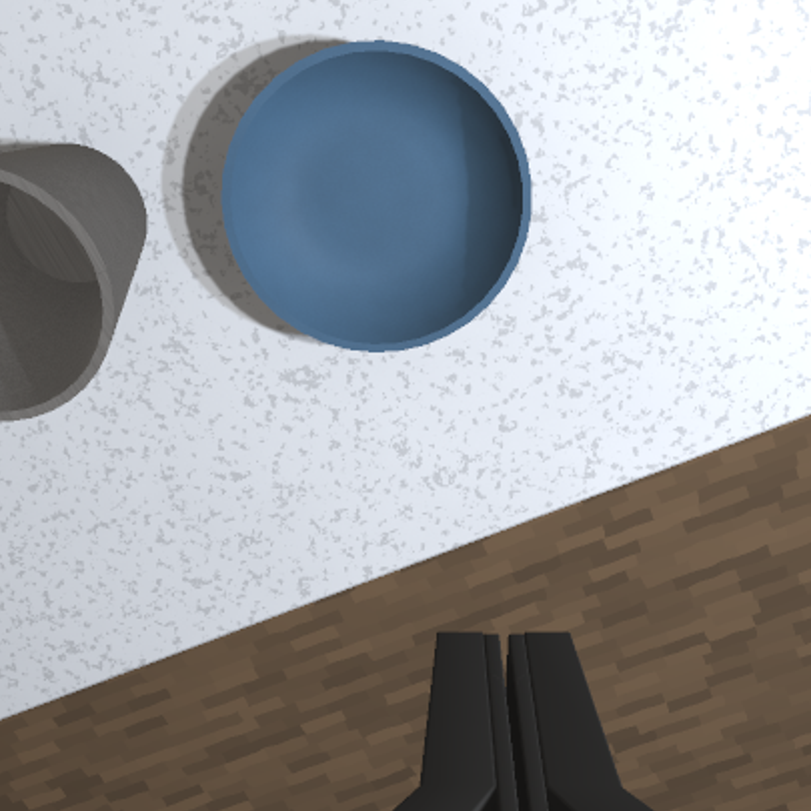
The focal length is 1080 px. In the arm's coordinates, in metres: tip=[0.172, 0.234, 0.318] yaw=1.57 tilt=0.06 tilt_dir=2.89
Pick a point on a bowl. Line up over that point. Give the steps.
Bowl: pixel (377, 197)
Where the gripper would land: (431, 184)
Error right in the image ≈ -0.019 m
Error up in the image ≈ -0.004 m
Image right, in the arm's axes = (cos(yaw), sin(yaw)) = (cos(1.57), sin(1.57)) = (0.001, 1.000)
Image up, in the arm's axes = (-sin(yaw), cos(yaw)) = (-1.000, 0.001)
Move = error right × image right + error up × image up = -0.019 × (0.001, 1.000) + (-0.004) × (-1.000, 0.001) = (0.004, -0.019) m
Target = tip + move = (0.172, 0.234) + (0.004, -0.019) = (0.176, 0.215) m
Distance to move = √(0.004² + (-0.019)²) = 0.019 m
Lined up already (within 0.02 m)? 0.019 < 0.02, so yes
